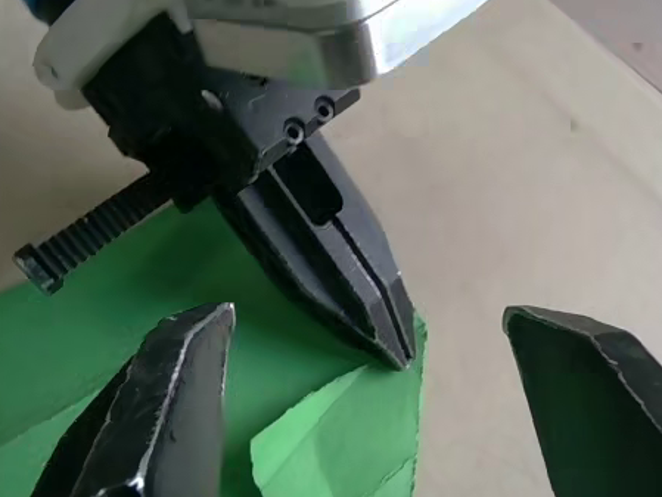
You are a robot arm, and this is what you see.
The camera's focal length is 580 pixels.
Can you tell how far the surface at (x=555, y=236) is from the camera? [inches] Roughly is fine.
Around 8 in

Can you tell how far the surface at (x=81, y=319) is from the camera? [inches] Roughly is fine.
Around 6 in

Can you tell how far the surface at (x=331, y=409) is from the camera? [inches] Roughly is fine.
Around 6 in

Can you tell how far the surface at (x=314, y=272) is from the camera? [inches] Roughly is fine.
Around 6 in

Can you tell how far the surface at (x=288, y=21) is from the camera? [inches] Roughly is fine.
Around 3 in

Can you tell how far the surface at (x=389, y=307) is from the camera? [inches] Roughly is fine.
Around 6 in

